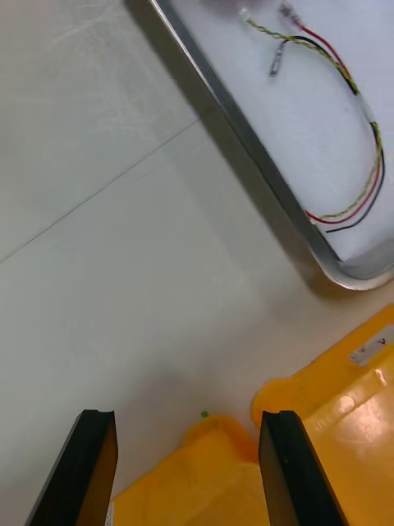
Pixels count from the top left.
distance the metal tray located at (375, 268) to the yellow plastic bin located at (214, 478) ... 20 cm.
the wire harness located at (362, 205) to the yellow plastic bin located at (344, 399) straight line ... 15 cm.
